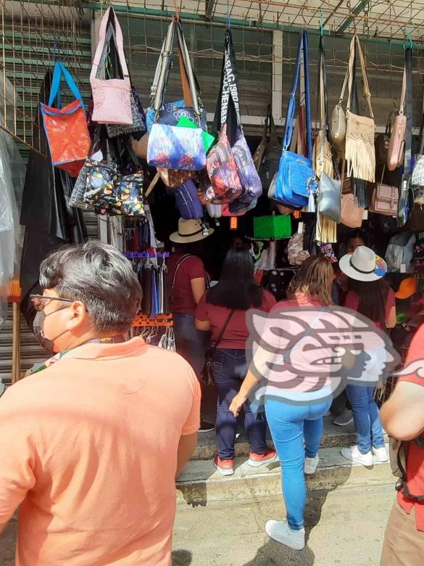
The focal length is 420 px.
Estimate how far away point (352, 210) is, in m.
3.363
